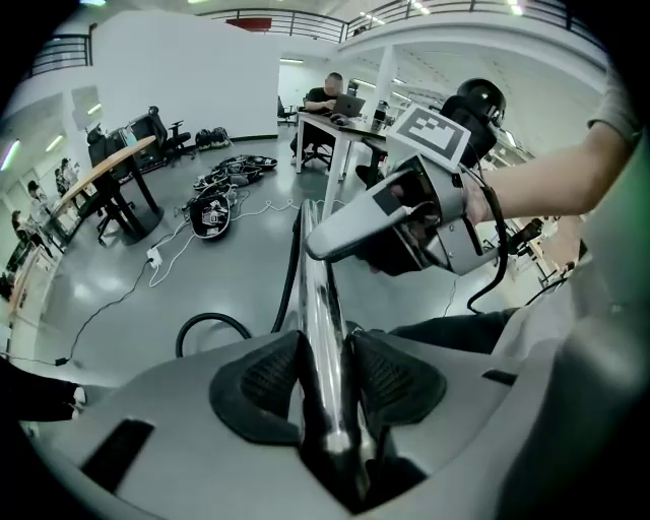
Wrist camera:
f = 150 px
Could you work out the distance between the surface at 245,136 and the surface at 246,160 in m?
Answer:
about 1.81 m
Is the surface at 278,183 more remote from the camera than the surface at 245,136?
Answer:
no
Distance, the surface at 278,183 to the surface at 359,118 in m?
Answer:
about 1.14 m
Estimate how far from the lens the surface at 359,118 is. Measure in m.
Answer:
about 1.24 m
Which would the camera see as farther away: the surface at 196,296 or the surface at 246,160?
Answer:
the surface at 246,160
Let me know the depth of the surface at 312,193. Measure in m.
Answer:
about 1.62 m
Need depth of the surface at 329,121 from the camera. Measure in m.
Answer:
about 0.87 m
